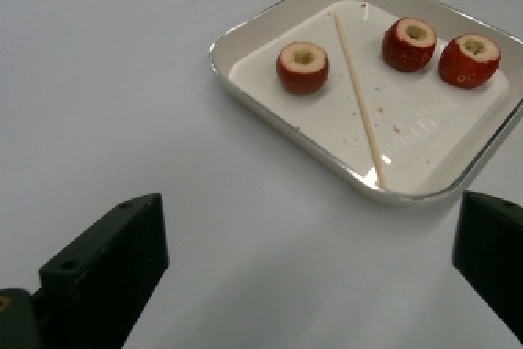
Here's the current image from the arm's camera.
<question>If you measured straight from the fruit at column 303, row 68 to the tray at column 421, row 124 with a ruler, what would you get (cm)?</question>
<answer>approx. 7.1 centimetres</answer>
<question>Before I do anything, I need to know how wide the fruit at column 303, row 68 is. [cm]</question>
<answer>approx. 2.8 centimetres</answer>
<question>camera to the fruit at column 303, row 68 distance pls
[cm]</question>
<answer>approx. 18.1 centimetres</answer>
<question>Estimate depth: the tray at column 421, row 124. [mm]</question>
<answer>approx. 186 millimetres</answer>
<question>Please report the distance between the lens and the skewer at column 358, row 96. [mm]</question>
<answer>approx. 195 millimetres</answer>
